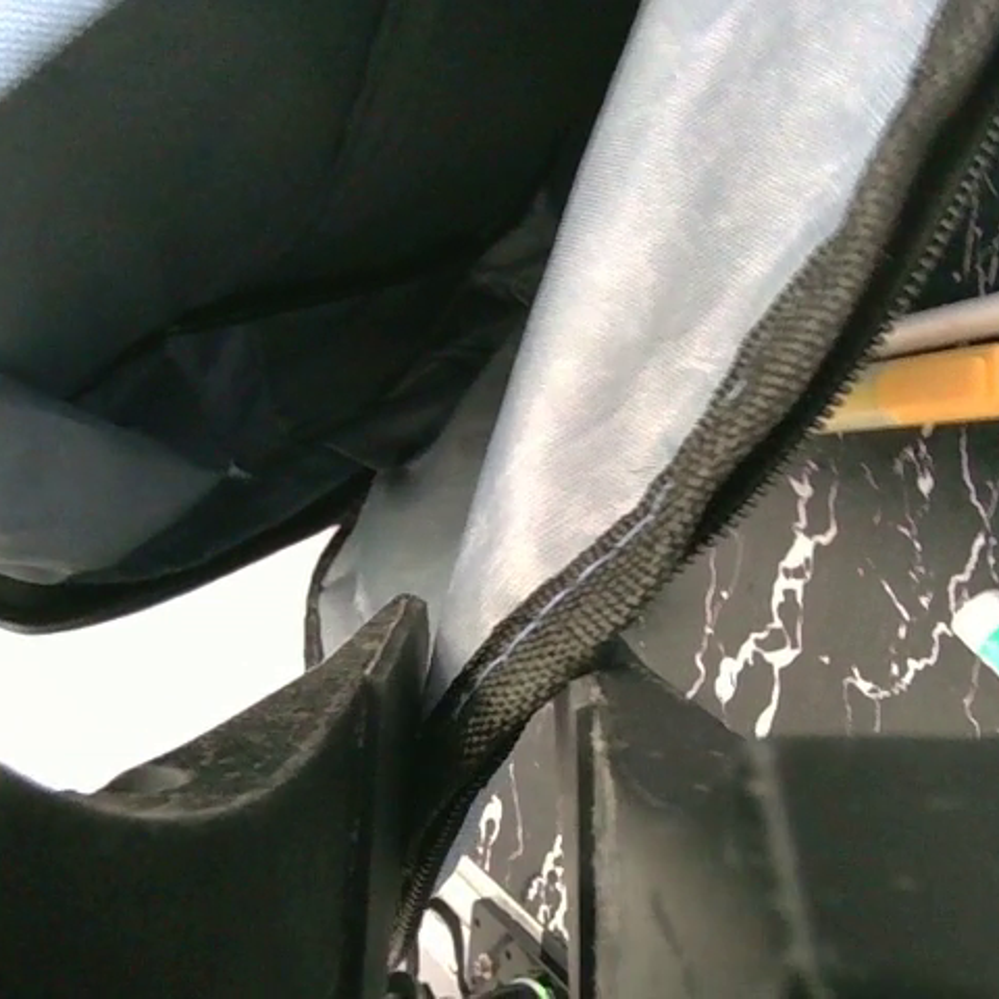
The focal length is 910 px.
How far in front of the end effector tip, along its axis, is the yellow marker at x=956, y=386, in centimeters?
About 14.1 centimeters, forward only.

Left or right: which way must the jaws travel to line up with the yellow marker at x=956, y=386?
Right for the yellow marker at x=956, y=386.

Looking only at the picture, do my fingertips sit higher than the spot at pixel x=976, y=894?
Yes.

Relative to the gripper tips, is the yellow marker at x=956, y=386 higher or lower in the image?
The yellow marker at x=956, y=386 is higher in the image.

